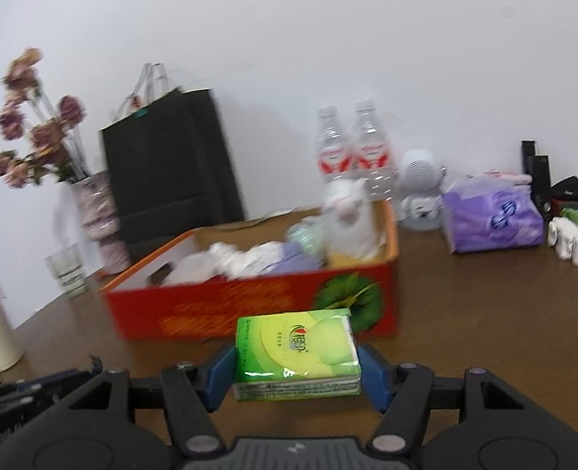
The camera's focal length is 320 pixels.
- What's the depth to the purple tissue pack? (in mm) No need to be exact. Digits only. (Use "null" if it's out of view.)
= 335
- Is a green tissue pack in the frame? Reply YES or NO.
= YES.
